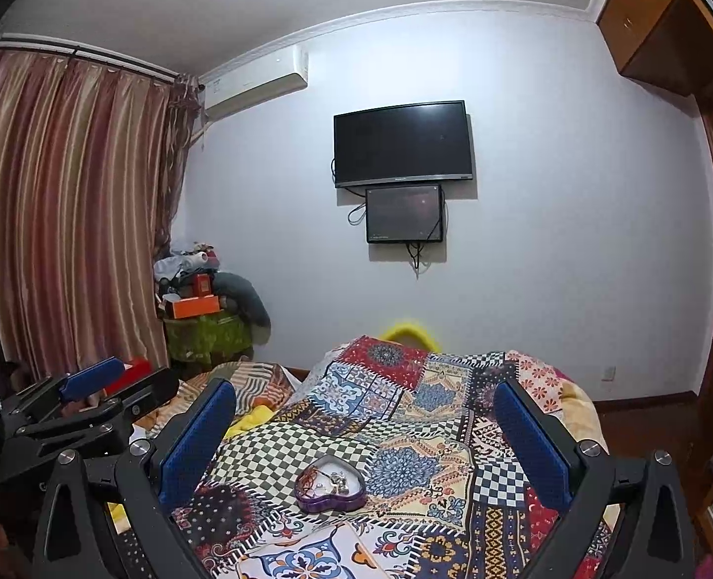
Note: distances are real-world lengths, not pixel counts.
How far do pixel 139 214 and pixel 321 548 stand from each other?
2095mm

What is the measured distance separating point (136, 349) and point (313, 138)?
1693mm

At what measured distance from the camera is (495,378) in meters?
0.782

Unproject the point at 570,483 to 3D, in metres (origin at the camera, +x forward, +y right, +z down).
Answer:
(0.057, 0.061, 0.055)

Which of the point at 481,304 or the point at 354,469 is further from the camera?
the point at 481,304

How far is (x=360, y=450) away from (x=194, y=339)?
4.753ft

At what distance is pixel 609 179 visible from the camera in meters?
1.108

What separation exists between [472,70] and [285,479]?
1889 millimetres

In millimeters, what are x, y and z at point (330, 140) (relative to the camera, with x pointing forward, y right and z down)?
(1616, -150, -860)

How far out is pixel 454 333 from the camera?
5.042 ft

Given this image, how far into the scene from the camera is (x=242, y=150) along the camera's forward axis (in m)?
1.839

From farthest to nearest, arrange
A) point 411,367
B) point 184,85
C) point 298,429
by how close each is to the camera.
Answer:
point 184,85 > point 411,367 > point 298,429

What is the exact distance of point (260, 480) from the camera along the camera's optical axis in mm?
381

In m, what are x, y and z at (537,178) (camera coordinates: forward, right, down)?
(1.267, 0.903, -0.565)

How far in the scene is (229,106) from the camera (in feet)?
5.863

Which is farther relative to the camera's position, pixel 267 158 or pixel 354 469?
pixel 267 158

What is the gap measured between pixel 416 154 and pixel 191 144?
70.89 inches

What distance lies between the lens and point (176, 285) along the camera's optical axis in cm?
163.5

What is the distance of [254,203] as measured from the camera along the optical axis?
184.7 centimetres

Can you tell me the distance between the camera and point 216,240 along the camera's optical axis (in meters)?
1.995

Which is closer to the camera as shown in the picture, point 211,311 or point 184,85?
point 211,311

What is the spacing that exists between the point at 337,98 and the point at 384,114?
14.17 inches

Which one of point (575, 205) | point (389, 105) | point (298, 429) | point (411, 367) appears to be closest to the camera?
point (298, 429)
